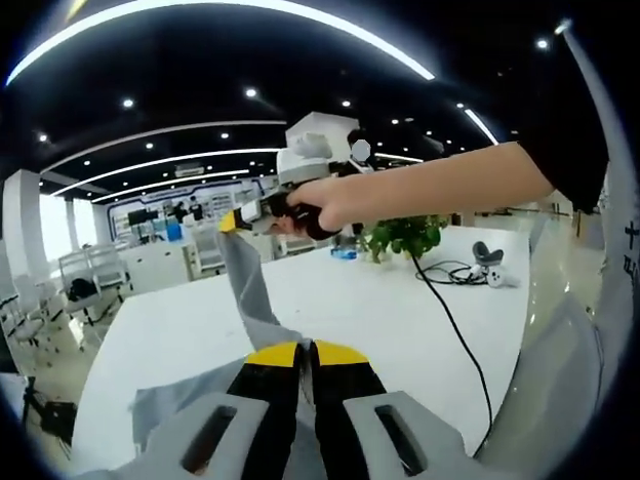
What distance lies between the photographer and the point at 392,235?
2.787 ft

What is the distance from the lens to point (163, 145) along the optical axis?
3.482 metres

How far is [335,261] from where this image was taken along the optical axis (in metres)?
1.115

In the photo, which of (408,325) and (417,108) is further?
(417,108)

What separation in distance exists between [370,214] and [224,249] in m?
0.217

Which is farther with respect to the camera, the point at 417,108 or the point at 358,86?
the point at 417,108

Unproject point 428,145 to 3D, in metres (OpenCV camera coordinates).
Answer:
(1.079, -0.944, 1.826)

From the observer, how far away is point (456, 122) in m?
3.796

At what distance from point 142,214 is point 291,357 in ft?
20.508

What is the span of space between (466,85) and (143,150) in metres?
6.461

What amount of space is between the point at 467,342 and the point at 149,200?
693.1 cm

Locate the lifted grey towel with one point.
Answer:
(251, 297)

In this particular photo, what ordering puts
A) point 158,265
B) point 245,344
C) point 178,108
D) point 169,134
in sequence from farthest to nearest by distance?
point 169,134
point 178,108
point 158,265
point 245,344

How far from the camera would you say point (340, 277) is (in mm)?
885

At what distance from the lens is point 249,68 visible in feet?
7.025

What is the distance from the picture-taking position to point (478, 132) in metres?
4.021

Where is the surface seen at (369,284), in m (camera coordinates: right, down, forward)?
(0.184, 0.164, 0.779)

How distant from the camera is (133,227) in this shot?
161.39 inches
